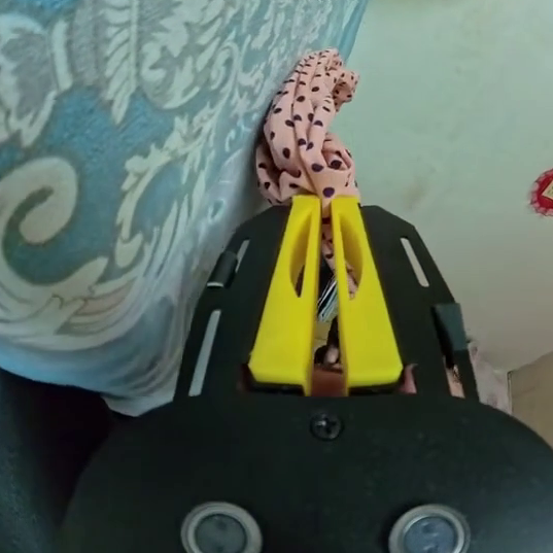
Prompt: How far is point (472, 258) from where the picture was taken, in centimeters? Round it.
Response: 192 centimeters.

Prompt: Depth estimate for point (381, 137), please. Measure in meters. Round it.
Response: 1.37 meters.

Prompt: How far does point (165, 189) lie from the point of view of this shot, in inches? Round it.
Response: 7 inches.

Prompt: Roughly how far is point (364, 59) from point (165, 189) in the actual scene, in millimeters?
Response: 1358 millimeters.

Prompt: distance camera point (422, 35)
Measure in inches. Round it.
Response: 34 inches.

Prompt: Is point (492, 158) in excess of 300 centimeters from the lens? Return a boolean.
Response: False

